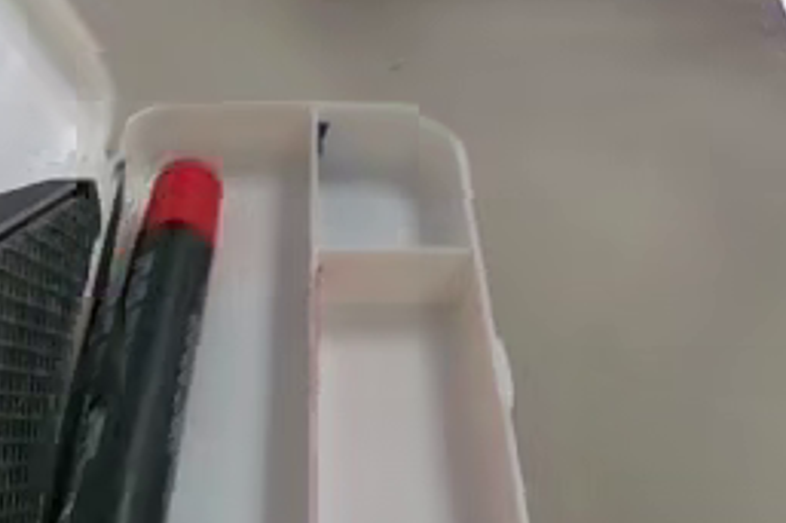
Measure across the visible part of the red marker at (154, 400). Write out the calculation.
Real span ≈ 1.7 cm
Endpoints: (98, 389), (185, 406)
Span in the image = √((185 - 98)² + (406 - 389)²) = 89 px
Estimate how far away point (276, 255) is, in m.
0.28
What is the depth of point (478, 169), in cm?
32.3
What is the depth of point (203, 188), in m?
0.28
